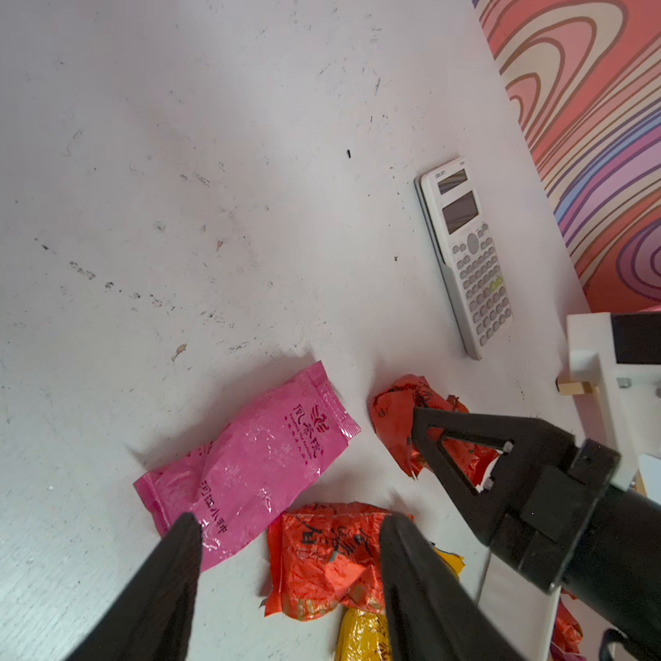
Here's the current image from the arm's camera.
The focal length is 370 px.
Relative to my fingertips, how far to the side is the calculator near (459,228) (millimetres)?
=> 156 to the right
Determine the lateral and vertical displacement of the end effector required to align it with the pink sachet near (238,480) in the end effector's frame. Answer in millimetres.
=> 26 to the left, then 62 down
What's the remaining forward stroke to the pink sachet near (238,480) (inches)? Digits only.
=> 2.8
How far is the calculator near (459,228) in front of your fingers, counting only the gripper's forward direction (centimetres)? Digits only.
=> 27.9
